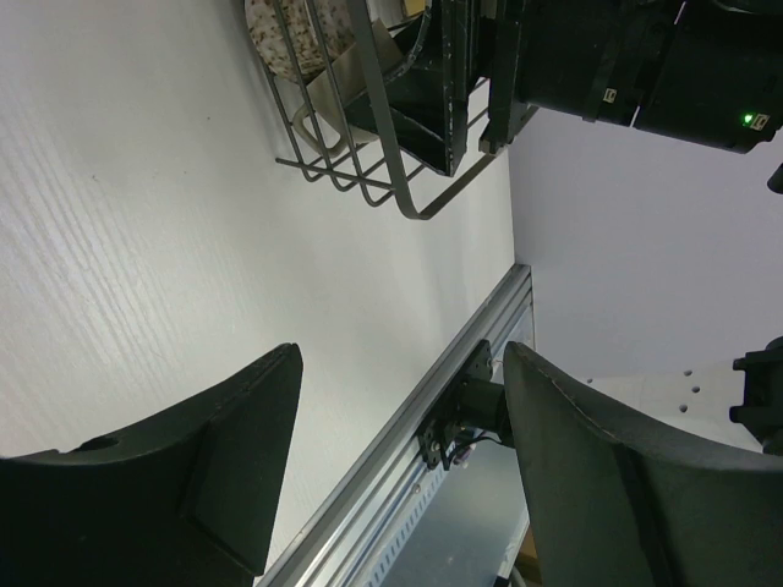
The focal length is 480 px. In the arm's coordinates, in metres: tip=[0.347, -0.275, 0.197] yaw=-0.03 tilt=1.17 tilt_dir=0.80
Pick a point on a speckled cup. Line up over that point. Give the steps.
Speckled cup: pixel (273, 60)
Where the gripper would land: (112, 310)
Offset right in the image ≈ 0.085 m
Offset up in the image ≈ 0.141 m
Image right, in the arm's axes = (cos(yaw), sin(yaw)) = (cos(-0.03), sin(-0.03)) = (1.000, -0.030)
Image up, in the arm's axes = (-sin(yaw), cos(yaw)) = (0.030, 1.000)
Move = offset right · image right + offset up · image up = 0.085 · (1.000, -0.030) + 0.141 · (0.030, 1.000) = (0.089, 0.138) m
Goal = tip + move = (0.347, -0.275) + (0.089, 0.138) = (0.436, -0.137) m
Distance to move = √(0.089² + 0.138²) = 0.164 m
Already lined up (within 0.02 m)? 0.164 ≥ 0.02, so no
